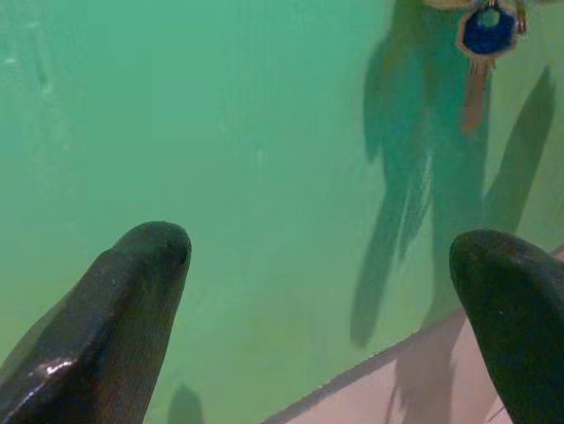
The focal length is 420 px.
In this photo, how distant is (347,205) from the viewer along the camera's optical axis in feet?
0.696

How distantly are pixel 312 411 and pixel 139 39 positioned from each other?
1.061ft

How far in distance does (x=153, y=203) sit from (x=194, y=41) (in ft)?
0.186

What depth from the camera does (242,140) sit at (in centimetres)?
15.9

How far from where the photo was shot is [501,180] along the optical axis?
30.6 centimetres

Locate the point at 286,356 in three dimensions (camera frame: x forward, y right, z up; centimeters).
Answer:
(24.8, 0.3, -8.5)

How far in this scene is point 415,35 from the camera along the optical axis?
0.594 feet

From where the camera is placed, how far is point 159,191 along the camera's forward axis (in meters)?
0.149

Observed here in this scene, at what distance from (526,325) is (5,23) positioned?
13.4 centimetres

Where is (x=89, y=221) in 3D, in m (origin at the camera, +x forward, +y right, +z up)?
(0.139, -0.063, -0.003)

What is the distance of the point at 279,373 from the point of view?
0.254 metres

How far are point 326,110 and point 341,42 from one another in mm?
27

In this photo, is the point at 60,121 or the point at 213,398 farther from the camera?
the point at 213,398

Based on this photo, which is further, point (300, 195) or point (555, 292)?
point (300, 195)

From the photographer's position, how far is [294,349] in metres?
0.250

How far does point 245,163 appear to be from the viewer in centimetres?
16.5

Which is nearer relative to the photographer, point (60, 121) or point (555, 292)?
point (555, 292)
